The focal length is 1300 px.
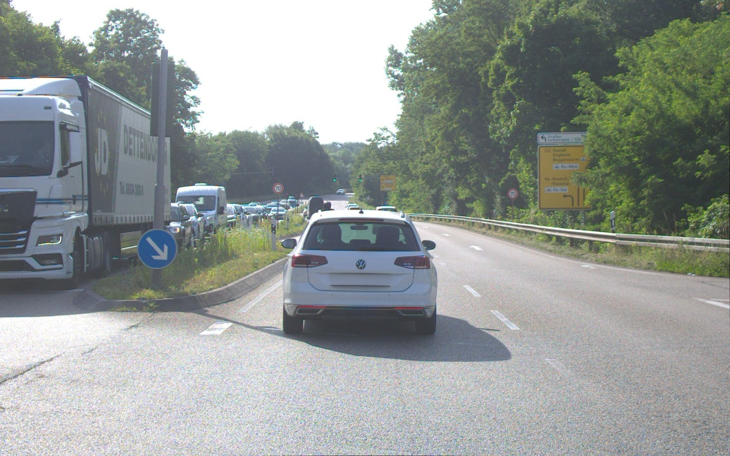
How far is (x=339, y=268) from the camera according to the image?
538 inches

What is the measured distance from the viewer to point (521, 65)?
73.2 metres

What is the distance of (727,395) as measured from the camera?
421 inches

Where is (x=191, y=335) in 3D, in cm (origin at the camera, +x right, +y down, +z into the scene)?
(-194, 126, 1475)

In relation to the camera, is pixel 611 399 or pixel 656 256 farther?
pixel 656 256

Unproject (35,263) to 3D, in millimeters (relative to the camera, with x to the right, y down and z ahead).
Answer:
(-5718, 690, 22754)

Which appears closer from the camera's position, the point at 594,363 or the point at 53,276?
the point at 594,363

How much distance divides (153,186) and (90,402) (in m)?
22.8

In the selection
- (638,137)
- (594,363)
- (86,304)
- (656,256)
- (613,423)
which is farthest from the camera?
(638,137)

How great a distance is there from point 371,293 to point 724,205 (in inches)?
1095

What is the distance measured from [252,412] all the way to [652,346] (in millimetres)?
6233

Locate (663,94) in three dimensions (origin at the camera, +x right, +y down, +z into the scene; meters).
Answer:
(10.38, -4.43, 44.91)

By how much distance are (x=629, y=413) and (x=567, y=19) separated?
63.8 metres

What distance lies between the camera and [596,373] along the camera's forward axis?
38.9 ft

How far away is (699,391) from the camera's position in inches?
426

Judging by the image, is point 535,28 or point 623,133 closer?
point 623,133

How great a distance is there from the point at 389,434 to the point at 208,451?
1.31 metres

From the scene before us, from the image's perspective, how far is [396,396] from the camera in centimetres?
1045

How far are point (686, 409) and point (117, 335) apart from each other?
7118 mm

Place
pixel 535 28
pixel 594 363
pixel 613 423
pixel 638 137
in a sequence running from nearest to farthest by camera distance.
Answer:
1. pixel 613 423
2. pixel 594 363
3. pixel 638 137
4. pixel 535 28

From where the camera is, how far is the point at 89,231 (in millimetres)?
24402

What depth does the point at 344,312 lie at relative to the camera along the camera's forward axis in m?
13.6

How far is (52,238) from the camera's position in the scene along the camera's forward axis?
2263cm
